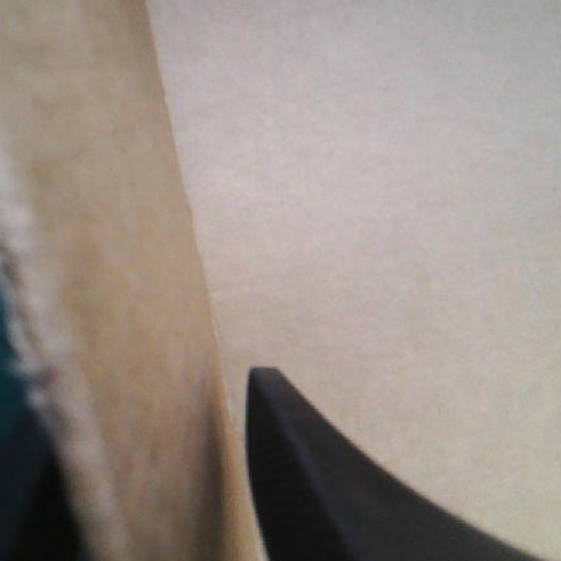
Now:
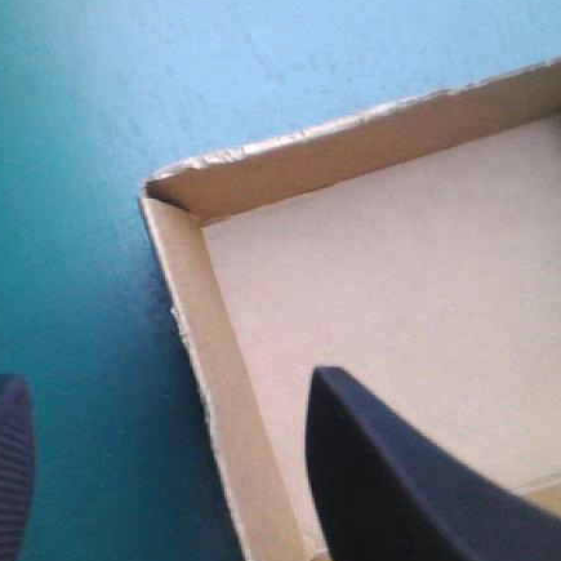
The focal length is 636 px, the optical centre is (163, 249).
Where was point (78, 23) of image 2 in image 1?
out of view
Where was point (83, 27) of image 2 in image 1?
out of view
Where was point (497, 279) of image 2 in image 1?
out of view
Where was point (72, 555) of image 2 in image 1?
out of view
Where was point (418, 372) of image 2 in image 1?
out of view
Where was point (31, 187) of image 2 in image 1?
out of view
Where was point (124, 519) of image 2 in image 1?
out of view
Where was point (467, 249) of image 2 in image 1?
out of view
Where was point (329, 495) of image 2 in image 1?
on the gripper
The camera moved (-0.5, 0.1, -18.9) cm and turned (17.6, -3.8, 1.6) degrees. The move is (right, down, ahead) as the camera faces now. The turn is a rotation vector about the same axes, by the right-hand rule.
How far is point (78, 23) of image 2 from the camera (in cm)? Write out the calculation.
In image 1: out of view, so can't triangulate
Depth ≈ 35.1 cm
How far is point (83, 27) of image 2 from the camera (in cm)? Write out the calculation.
In image 1: out of view, so can't triangulate
Depth ≈ 35.1 cm
